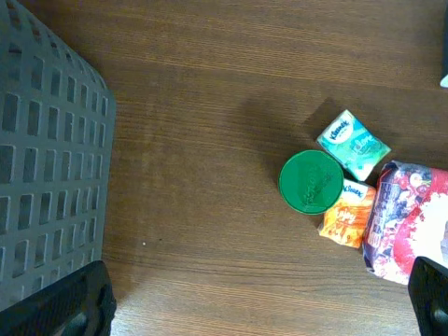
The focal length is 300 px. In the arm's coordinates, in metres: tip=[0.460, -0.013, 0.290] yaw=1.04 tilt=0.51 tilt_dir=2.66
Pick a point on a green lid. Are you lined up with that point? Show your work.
Green lid: at (312, 177)
Spot straight below the gripper: (269, 206)
Offset right in the image: about 0.044 m
Offset up in the image: about 0.035 m
Image right, in the arm's axes = (cos(yaw), sin(yaw)) = (cos(1.04), sin(1.04)) = (0.506, 0.862)
Image up, in the arm's axes = (-sin(yaw), cos(yaw)) = (-0.862, 0.506)
Move = offset right * image right + offset up * image up = 0.044 * (0.506, 0.862) + 0.035 * (-0.862, 0.506) = (-0.008, 0.056) m
New position = tip + move = (0.460, -0.013) + (-0.008, 0.056) = (0.452, 0.043) m
Length of the move = sqrt((-0.008)^2 + 0.056^2) = 0.057 m
Lined up (within 0.02 m)? 0.057 >= 0.02, so no
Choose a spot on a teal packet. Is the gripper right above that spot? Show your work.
Teal packet: at (347, 140)
Spot straight below the gripper: (269, 206)
Offset right in the image: about 0.093 m
Offset up in the image: about 0.080 m
Image right, in the arm's axes = (cos(yaw), sin(yaw)) = (cos(1.04), sin(1.04)) = (0.506, 0.862)
Image up, in the arm's axes = (-sin(yaw), cos(yaw)) = (-0.862, 0.506)
Move = offset right * image right + offset up * image up = 0.093 * (0.506, 0.862) + 0.080 * (-0.862, 0.506) = (-0.022, 0.121) m
New position = tip + move = (0.460, -0.013) + (-0.022, 0.121) = (0.438, 0.108) m
Length of the move = sqrt((-0.022)^2 + 0.121^2) = 0.123 m
Lined up (within 0.02 m)? 0.123 >= 0.02, so no
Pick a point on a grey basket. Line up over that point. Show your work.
Grey basket: at (40, 104)
Spot straight below the gripper: (269, 206)
Offset right in the image: about -0.189 m
Offset up in the image: about 0.093 m
Image right, in the arm's axes = (cos(yaw), sin(yaw)) = (cos(1.04), sin(1.04)) = (0.506, 0.862)
Image up, in the arm's axes = (-sin(yaw), cos(yaw)) = (-0.862, 0.506)
Move = offset right * image right + offset up * image up = -0.189 * (0.506, 0.862) + 0.093 * (-0.862, 0.506) = (-0.176, -0.116) m
New position = tip + move = (0.460, -0.013) + (-0.176, -0.116) = (0.284, -0.129) m
Length of the move = sqrt((-0.176)^2 + (-0.116)^2) = 0.211 m
Lined up already (within 0.02 m)? 0.211 >= 0.02, so no
